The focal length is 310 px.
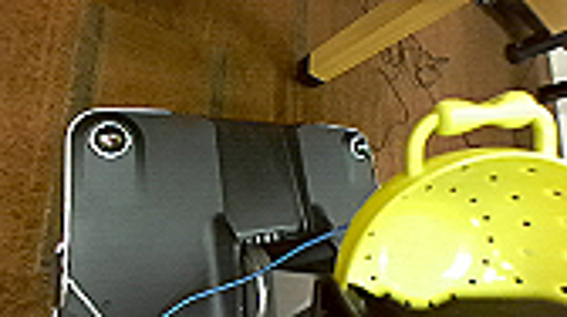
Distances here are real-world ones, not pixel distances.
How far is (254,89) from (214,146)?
0.459m

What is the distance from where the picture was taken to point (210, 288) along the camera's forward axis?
467 mm

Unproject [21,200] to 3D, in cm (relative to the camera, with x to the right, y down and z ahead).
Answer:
(-52.2, 8.4, 61.1)

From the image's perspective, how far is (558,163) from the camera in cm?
11.9

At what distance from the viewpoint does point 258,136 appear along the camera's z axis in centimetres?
66.7

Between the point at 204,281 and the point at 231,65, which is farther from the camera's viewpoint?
the point at 231,65

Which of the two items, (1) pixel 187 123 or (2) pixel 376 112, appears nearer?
(1) pixel 187 123

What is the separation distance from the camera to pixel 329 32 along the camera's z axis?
121.3 centimetres

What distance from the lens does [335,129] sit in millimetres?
743

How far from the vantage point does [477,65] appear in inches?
76.81

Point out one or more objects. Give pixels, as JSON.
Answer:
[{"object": "yellow-green perforated bowl", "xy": [474, 227]}]

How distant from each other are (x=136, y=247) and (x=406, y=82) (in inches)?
54.63

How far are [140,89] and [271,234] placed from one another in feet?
1.643

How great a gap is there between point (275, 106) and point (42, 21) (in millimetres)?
616

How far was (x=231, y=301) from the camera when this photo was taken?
45.4 cm

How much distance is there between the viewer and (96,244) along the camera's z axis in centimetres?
42.8

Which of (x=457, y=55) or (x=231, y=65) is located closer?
(x=231, y=65)

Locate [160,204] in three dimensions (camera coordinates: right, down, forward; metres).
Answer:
(-0.193, 0.071, 0.480)
